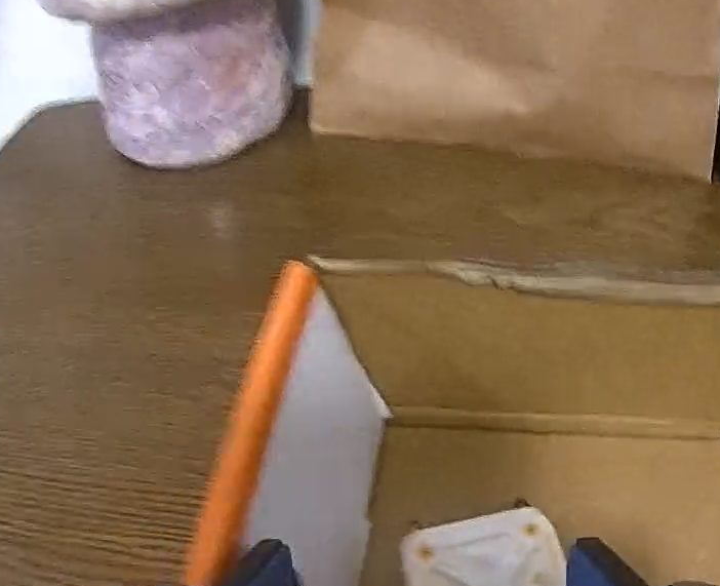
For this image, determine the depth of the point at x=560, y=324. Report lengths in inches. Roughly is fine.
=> about 8 inches
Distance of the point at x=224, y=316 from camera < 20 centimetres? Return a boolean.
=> false
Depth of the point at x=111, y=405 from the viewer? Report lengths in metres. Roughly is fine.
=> about 0.28 metres
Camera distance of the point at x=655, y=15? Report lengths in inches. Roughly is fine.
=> about 12 inches
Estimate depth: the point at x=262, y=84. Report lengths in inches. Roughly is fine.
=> about 15 inches
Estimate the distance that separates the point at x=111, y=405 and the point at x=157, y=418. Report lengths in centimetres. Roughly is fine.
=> about 2 centimetres
